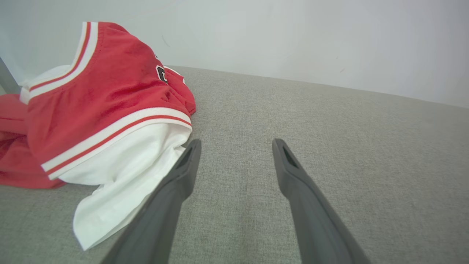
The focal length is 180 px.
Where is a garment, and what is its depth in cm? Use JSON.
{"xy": [111, 108], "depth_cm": 16.8}
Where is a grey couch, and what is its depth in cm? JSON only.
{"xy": [378, 144], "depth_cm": 23.9}
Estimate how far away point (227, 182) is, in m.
0.183
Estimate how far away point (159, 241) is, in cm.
6.0
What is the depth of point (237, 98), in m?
0.305
